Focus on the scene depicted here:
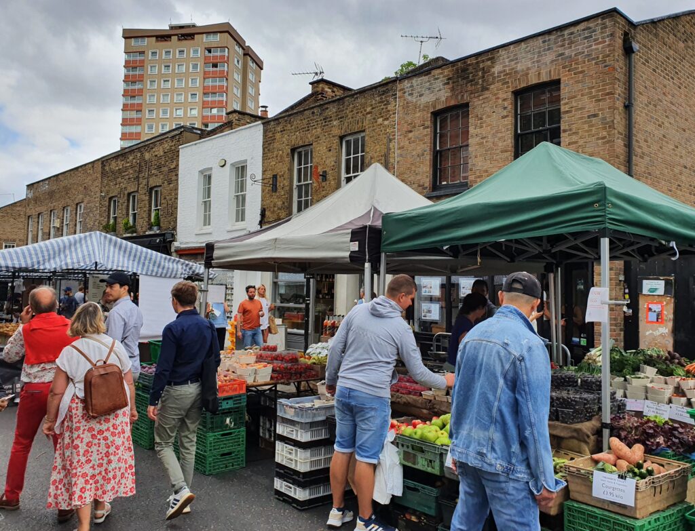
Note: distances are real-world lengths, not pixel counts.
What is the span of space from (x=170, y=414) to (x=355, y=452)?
65.8 inches

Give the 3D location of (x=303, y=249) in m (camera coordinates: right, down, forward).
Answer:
(-0.51, -0.19, 6.58)

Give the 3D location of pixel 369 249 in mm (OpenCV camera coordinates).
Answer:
(228, -161, 5875)

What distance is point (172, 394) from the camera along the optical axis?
4.94 m

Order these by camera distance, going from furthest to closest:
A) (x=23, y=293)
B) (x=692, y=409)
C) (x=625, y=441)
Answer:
(x=23, y=293) > (x=692, y=409) > (x=625, y=441)

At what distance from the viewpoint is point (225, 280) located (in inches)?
752

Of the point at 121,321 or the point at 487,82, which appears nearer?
the point at 121,321

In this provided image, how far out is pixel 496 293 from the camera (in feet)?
40.8

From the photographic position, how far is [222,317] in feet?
50.5

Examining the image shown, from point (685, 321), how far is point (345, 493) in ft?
26.2

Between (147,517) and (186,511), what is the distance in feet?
1.06

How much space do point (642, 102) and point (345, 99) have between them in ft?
23.3

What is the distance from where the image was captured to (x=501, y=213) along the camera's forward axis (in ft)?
15.7

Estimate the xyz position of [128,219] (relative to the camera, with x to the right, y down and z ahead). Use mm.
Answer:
(-9144, -1928, 23797)

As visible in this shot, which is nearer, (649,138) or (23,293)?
(649,138)

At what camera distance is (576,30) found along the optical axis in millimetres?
10797

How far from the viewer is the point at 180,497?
189 inches

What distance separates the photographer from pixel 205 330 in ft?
16.8

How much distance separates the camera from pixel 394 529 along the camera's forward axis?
4.59 meters

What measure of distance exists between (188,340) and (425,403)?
2257 millimetres

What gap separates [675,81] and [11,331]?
50.0 feet

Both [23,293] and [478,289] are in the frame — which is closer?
[478,289]

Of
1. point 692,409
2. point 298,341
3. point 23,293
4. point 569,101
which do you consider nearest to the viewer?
point 692,409
